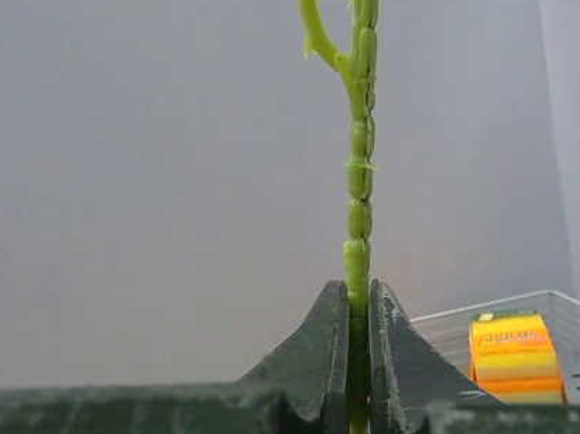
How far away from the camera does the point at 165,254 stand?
61.2 centimetres

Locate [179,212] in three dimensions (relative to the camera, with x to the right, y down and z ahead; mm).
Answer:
(-115, -5, 610)

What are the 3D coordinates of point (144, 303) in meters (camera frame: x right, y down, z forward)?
(-0.153, 0.093, 0.614)

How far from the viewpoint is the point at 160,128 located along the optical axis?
0.603m

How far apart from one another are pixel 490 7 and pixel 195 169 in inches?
14.98

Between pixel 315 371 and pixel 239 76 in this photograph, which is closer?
pixel 315 371

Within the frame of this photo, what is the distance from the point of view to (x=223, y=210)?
612 millimetres

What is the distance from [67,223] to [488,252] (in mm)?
464

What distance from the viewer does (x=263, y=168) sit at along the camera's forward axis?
0.611m

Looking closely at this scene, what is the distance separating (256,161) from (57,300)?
25.1 centimetres

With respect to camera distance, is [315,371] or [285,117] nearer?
[315,371]

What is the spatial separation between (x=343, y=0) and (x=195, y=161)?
0.237 m

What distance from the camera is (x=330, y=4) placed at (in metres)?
0.607

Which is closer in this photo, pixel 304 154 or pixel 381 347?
pixel 381 347

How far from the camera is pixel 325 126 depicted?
0.612 metres

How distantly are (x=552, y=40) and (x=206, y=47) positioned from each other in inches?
15.13

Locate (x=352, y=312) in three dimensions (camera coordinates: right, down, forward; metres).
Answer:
(0.013, 0.020, 0.118)

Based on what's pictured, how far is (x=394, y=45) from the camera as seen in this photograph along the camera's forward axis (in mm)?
611

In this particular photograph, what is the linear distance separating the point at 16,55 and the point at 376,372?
60.2 centimetres

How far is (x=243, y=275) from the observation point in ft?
2.026

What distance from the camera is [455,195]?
2.059 feet
